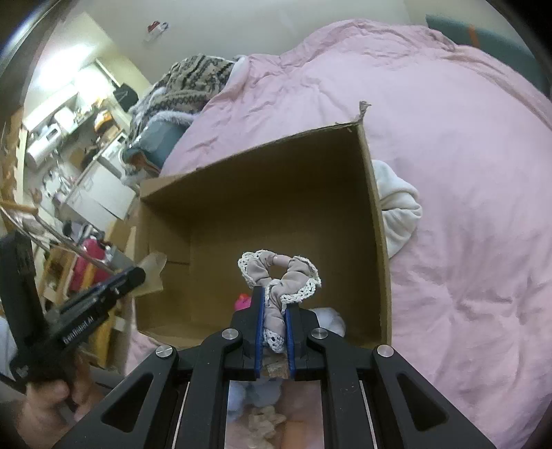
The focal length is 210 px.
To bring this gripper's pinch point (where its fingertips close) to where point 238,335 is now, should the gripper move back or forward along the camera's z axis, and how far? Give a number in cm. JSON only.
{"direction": "back", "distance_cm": 5.2}

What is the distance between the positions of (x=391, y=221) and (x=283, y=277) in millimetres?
163

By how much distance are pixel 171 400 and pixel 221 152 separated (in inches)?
21.94

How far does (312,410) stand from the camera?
161 millimetres

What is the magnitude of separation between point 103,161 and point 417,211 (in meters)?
3.050

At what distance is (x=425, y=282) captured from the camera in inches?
7.35

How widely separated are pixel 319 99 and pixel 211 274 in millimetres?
559

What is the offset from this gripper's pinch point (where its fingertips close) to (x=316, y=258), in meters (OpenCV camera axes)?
(0.046, -0.014, 0.107)

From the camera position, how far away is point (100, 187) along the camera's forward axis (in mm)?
1876

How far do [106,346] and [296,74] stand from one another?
2.003 meters

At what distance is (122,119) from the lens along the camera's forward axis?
2.098 metres

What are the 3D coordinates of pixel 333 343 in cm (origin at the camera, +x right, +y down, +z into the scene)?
(2.3, 4.0, 7.2)

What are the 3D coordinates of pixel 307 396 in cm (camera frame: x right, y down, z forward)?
(3.4, 16.2, 17.3)

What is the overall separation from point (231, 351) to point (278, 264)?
0.067 m

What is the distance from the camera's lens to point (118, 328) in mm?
1143

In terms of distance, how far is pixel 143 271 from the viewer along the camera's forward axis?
0.183 meters

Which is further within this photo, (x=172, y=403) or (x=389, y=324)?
(x=389, y=324)

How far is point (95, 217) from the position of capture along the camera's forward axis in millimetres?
1777

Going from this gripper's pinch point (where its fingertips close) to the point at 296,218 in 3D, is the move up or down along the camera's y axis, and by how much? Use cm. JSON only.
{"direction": "up", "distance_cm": 6.2}

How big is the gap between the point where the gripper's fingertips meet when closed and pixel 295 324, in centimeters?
4.3

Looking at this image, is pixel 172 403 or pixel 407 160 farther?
pixel 407 160

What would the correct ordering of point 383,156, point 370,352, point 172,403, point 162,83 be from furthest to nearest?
1. point 162,83
2. point 383,156
3. point 370,352
4. point 172,403

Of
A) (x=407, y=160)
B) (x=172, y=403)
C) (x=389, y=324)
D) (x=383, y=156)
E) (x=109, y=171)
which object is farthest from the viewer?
(x=109, y=171)

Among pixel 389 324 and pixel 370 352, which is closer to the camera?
pixel 370 352

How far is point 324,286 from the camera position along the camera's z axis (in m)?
0.226

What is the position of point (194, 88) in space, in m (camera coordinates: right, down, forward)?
(-0.314, -0.586, 0.631)

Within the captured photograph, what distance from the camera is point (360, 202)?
22.2cm
